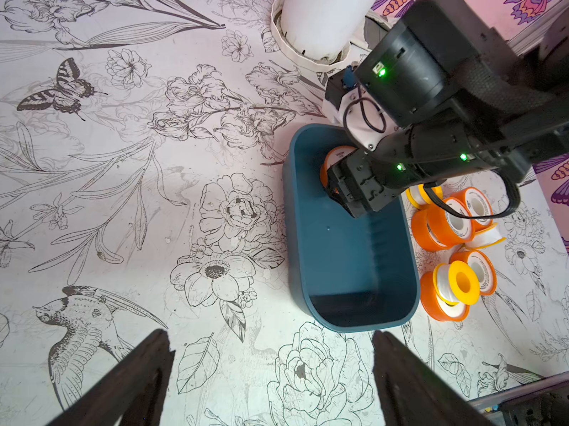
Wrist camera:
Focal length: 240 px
The point at (4, 280) appears at a camera distance of 0.221 m.
Measured from the camera, the point at (393, 276) is 0.343 m away.
Between the point at (545, 262) and the point at (129, 34), the one closer to the camera is the point at (129, 34).
Measured from the camera, the point at (280, 225) is 0.339 m away.
The point at (159, 213) is at a depth of 0.287 m.
The image puts the point at (48, 230) at a depth of 0.244 m.
A straight line from the point at (545, 262) to the point at (129, 34) would be 0.862 m long.
